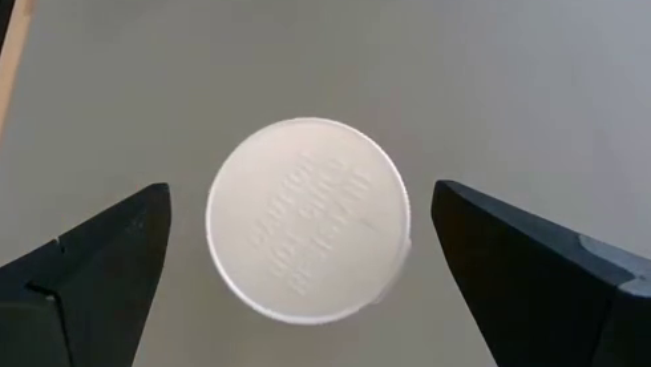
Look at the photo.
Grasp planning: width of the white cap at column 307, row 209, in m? 0.043
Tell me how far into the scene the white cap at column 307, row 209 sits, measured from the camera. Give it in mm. 93
